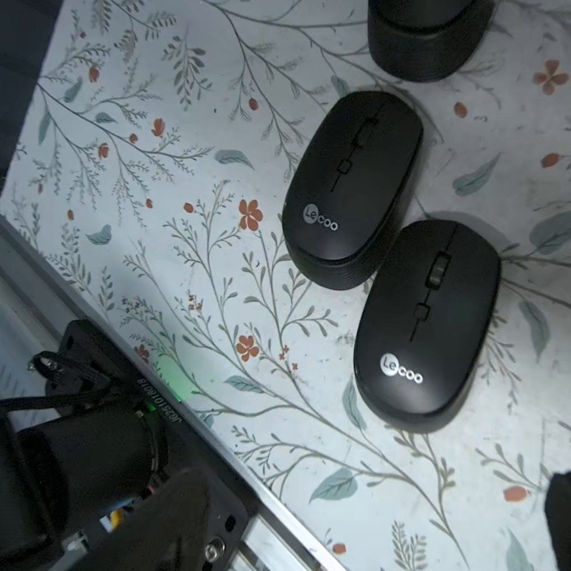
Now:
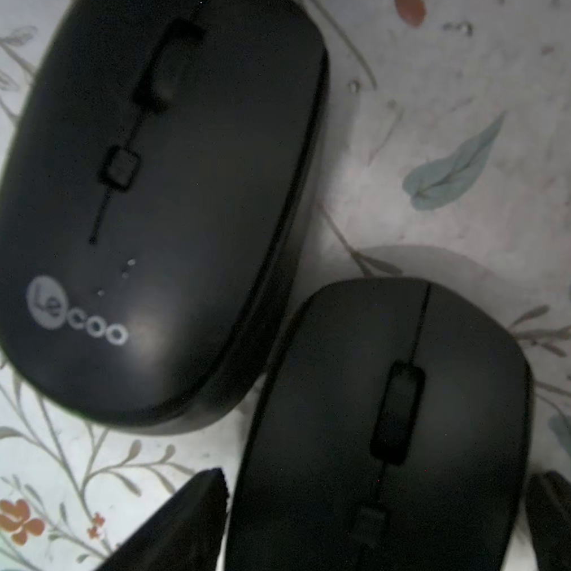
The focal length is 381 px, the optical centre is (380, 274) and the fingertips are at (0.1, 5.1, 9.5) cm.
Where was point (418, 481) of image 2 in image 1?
[443, 299]
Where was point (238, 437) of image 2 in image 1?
[362, 304]
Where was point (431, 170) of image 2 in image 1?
[465, 178]
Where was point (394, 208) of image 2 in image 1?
[447, 195]
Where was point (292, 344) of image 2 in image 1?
[396, 242]
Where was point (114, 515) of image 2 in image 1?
[294, 347]
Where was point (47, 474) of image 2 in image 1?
[266, 322]
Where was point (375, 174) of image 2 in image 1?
[440, 180]
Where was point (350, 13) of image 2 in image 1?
[435, 112]
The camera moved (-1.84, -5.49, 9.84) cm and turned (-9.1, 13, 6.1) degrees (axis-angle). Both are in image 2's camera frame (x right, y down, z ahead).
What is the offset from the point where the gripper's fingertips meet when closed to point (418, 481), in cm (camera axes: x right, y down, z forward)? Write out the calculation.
In image 1: (443, 299)
Lens distortion: small
With the camera's turn undone = (443, 299) rotated by (9.1, -13, -6.1) degrees = (355, 236)
Shift in y = 236 - 481 = -245 px
Pixels from centre = 236 - 274 = -38 px
Depth = (focal length * move down - pixels from centre * move ahead) / shift = (381 * (-5.49) - (-38) * 9.84) / (-245) = (-2091.69 - (-373.92)) / (-245) = -1717.77 / (-245) = 7.0 cm
Right of the camera: about 0.7 cm
Down from the camera: about 3.6 cm
Offset = (right, down, depth) - fingertips = (0.7, 3.6, 7.0) - (0.1, 5.1, 9.5) = (0.6, -1.5, -2.5) cm
Between the fingers? no
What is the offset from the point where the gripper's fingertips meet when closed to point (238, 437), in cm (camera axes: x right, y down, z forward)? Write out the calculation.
In image 1: (362, 304)
Lens distortion: small
With the camera's turn undone = (362, 304) rotated by (9.1, -13, -6.1) degrees = (273, 250)
Shift in y = 250 - 437 = -187 px
Pixels from centre = 250 - 274 = -24 px
Depth = (focal length * move down - pixels from centre * move ahead) / shift = (381 * (-5.49) - (-24) * 9.84) / (-187) = (-2091.69 - (-236.16)) / (-187) = -1855.53 / (-187) = 9.9 cm
Right of the camera: about -3.7 cm
Down from the camera: about 4.0 cm
Offset = (right, down, depth) - fingertips = (-3.7, 4.0, 9.9) - (0.1, 5.1, 9.5) = (-3.8, -1.1, 0.4) cm
Between the fingers? maybe
